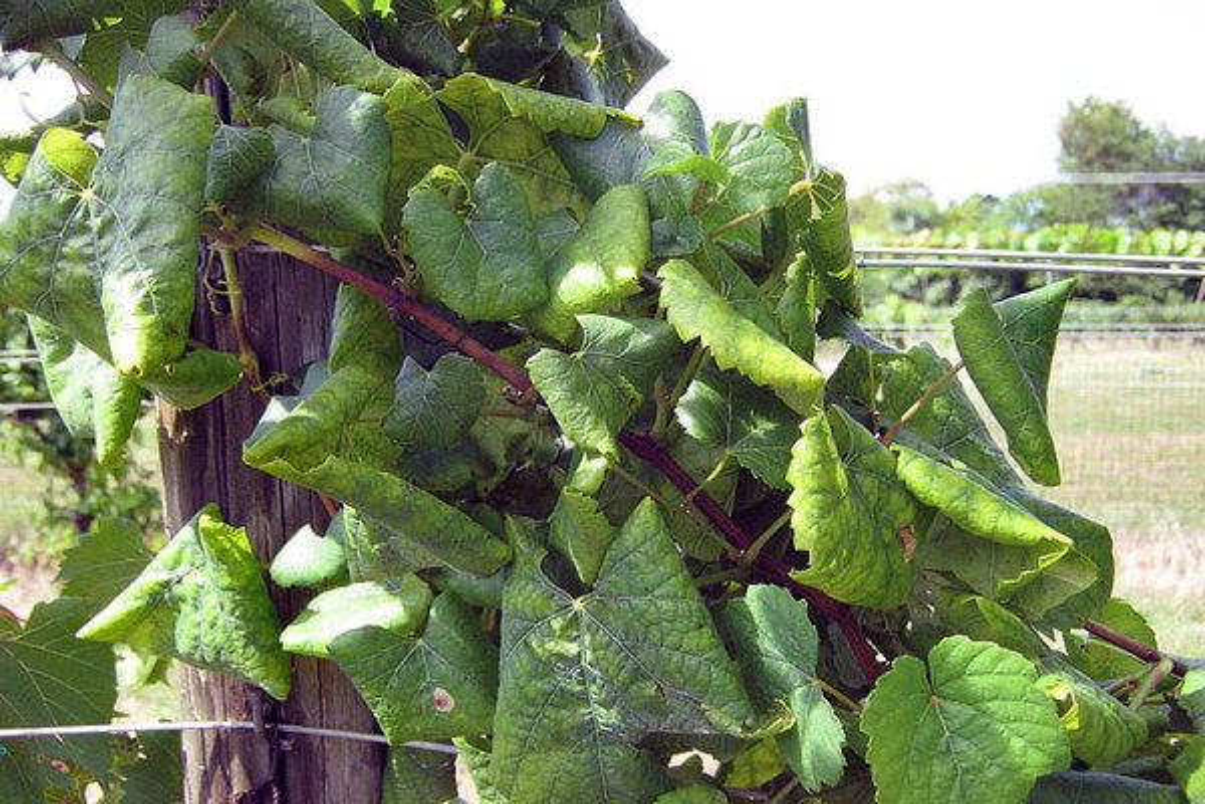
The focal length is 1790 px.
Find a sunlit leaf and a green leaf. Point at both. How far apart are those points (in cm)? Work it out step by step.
Sunlit leaf: at (201, 608), depth ≈ 111.6 cm
Green leaf: at (362, 453), depth ≈ 107.2 cm
Difference in the image plane ≈ 14.4 cm
Depth difference = 111.6 - 107.2 = 4.4 cm
Distance = √(difference in the image plane² + depth difference²) = √(14.4² + 4.4²) = 15.1 cm
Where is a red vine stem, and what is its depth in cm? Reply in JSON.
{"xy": [627, 441], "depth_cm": 106.1}
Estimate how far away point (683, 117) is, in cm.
108.7
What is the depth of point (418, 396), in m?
1.033
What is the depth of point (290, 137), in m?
1.042
